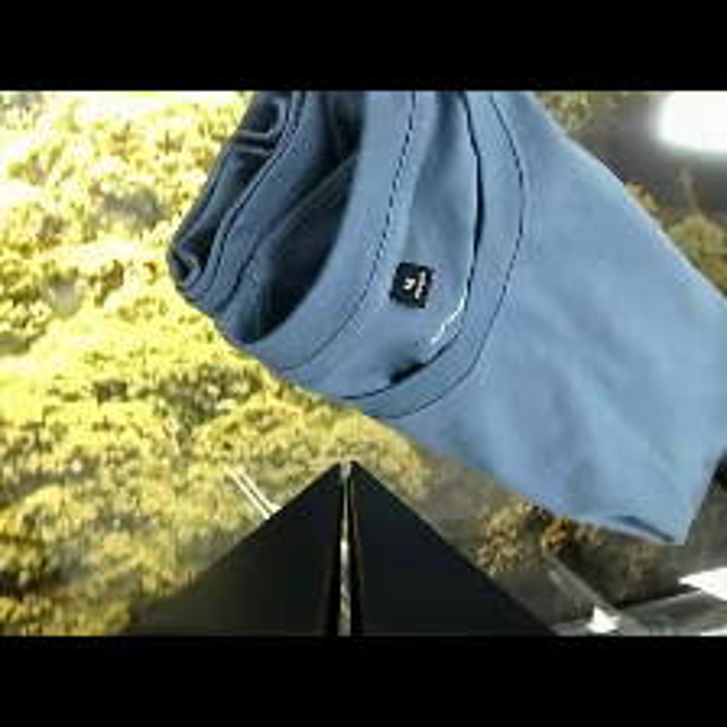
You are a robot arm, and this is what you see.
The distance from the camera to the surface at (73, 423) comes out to 31.0 centimeters.
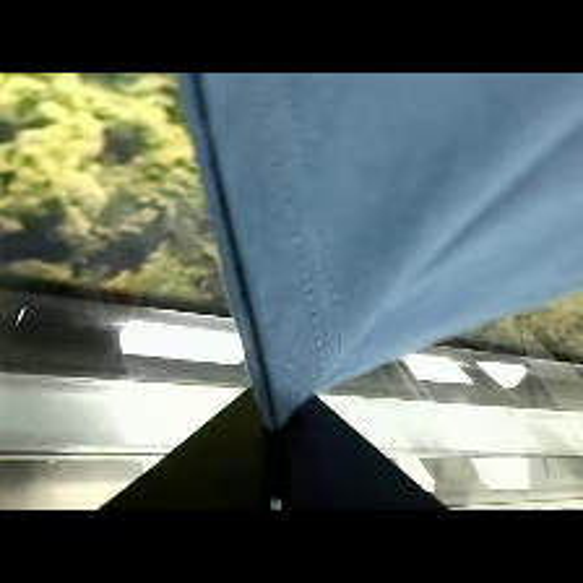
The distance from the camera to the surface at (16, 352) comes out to 21.9 centimeters.
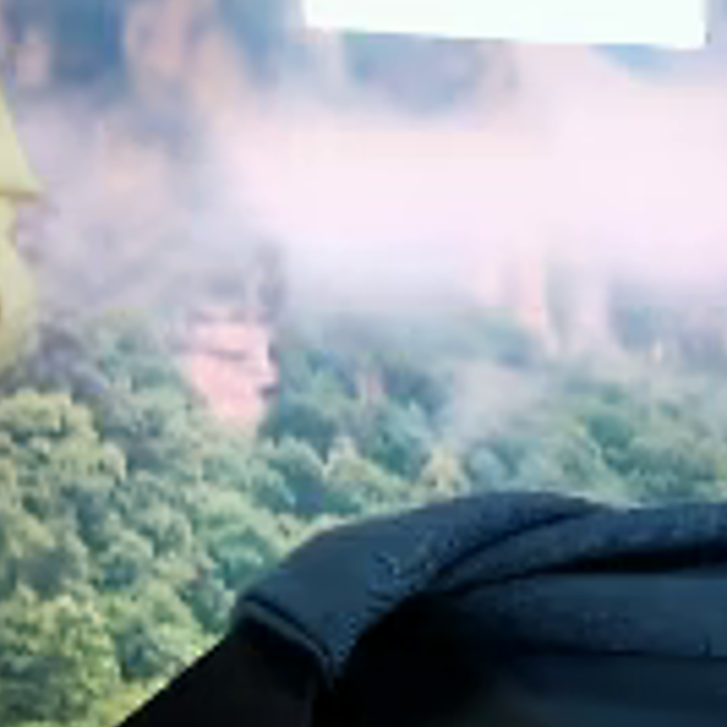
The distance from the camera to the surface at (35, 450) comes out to 69.0 centimeters.
